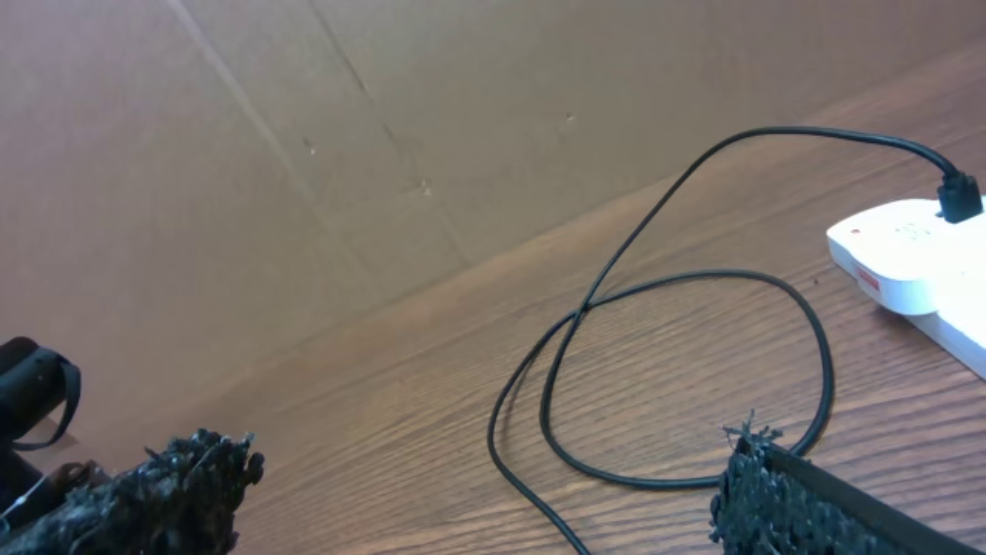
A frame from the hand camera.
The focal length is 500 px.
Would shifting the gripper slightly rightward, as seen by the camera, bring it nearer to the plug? Yes
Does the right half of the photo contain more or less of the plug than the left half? More
